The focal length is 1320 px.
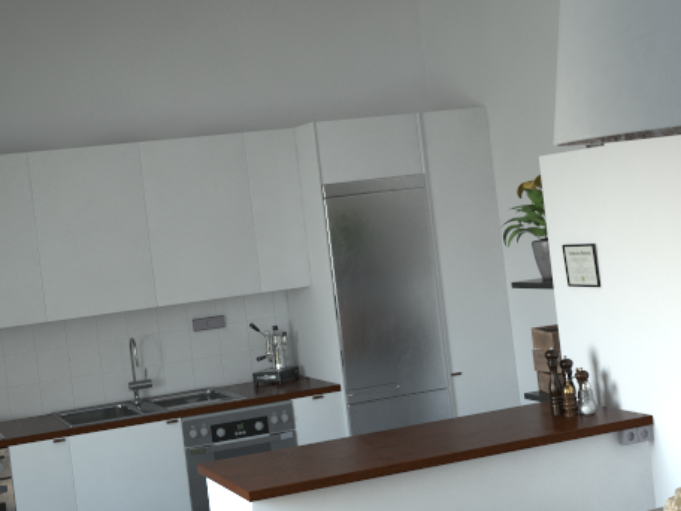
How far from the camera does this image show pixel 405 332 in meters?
7.40

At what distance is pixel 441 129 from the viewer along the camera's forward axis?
752cm

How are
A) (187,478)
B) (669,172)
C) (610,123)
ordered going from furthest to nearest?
1. (187,478)
2. (669,172)
3. (610,123)

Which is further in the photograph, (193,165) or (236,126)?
(236,126)

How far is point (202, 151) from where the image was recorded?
7.32m

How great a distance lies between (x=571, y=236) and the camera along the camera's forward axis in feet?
18.6

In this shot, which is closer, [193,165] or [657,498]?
[657,498]

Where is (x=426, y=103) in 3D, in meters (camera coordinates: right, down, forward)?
(0.54, -0.95, 8.31)

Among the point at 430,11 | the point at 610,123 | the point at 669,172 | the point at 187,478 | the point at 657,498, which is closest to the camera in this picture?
the point at 610,123

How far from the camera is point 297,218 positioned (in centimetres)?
751

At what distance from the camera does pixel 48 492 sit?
6.73 metres

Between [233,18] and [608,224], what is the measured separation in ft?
10.8

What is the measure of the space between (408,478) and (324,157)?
8.90ft

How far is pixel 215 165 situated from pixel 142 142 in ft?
1.40

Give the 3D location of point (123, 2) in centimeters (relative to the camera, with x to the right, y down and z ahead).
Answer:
(-126, -147, 764)

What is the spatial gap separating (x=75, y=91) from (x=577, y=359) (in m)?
3.39

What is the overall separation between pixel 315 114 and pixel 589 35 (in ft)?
17.3

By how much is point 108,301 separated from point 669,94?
16.0 ft

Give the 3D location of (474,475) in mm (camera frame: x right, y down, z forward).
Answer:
(506, 834, 5043)

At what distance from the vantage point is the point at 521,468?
5.12m

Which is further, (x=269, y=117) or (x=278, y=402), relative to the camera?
(x=269, y=117)

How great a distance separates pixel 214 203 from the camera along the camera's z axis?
7340 mm

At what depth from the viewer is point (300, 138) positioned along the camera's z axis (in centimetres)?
742
